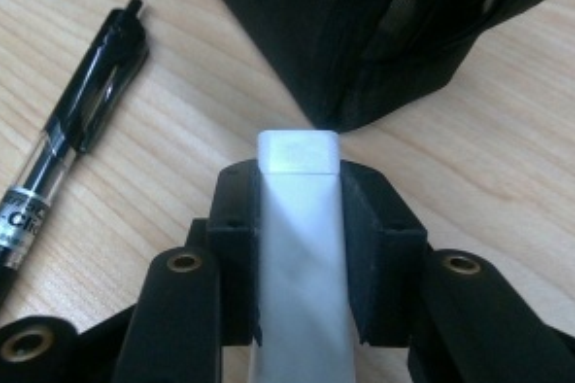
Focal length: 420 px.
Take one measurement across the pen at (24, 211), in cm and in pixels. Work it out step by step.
Physical size ≈ 1.1 cm
Edge pixels: (3, 199), (42, 221)
Apparent size = sqrt((42 - 3)^2 + (221 - 199)^2) = 45 px
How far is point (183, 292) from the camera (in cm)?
6.5
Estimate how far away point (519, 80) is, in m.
0.140
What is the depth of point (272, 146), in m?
0.101
